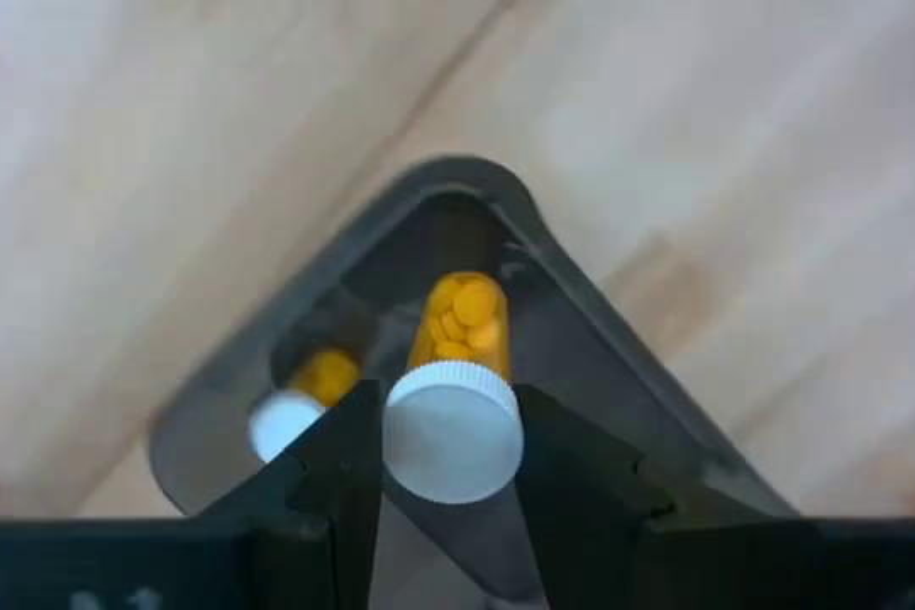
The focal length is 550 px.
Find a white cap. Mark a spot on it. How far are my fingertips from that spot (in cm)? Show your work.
Where the fingertips would meet: pixel (448, 406), depth ≈ 11.0 cm
White cap: pixel (451, 426), depth ≈ 9.9 cm
Ahead = object depth - fingertip depth = 9.9 - 11.0 = -1.1 cm
Right of the fingertips ≈ 0.0 cm
Down from the fingertips ≈ 0.2 cm
Straight-line distance = √(ahead² + right² + down²) = √((-1.1)² + 0.0² + 0.2²) = 1.1 cm
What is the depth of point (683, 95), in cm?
20.2
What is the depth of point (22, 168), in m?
0.23
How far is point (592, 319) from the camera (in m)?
0.23
